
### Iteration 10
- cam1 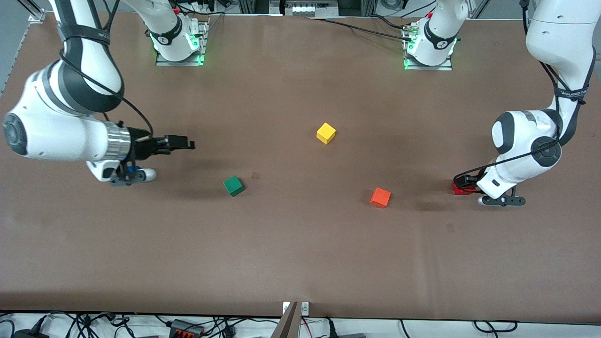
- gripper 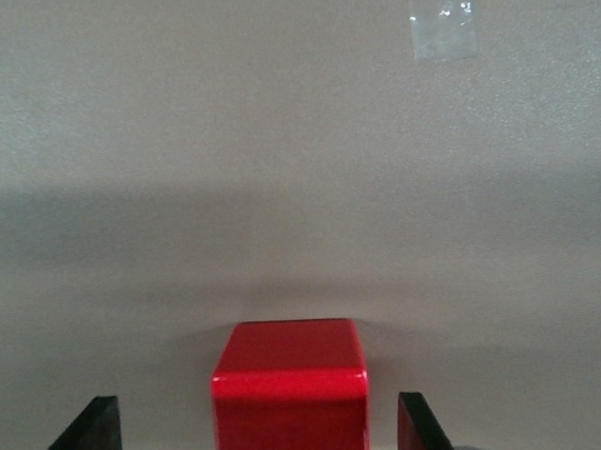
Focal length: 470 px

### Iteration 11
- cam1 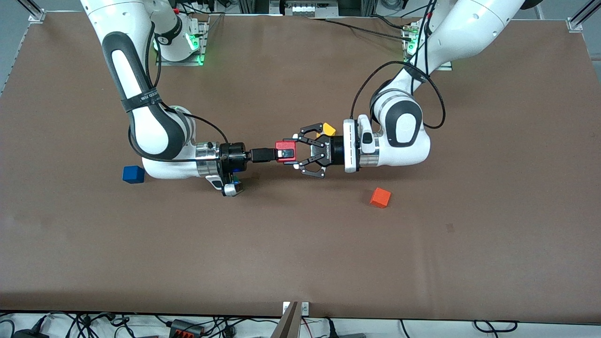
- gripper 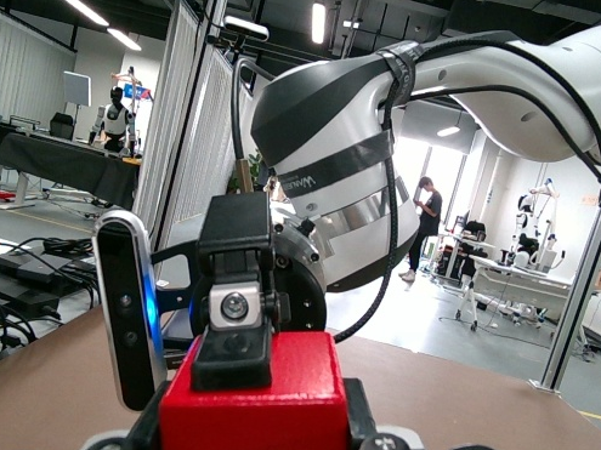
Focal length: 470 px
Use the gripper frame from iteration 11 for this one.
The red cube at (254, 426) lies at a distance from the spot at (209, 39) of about 129.1 centimetres.
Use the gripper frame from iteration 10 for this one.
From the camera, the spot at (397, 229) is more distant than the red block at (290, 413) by 3.8 centimetres.
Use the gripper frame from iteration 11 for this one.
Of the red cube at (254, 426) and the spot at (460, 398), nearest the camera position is the red cube at (254, 426).
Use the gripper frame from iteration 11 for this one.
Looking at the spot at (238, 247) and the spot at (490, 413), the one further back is the spot at (490, 413).
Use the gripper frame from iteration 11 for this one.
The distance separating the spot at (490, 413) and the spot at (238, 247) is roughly 112.0 centimetres.
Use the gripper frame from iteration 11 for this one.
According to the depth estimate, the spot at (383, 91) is 41.8 centimetres from the camera.
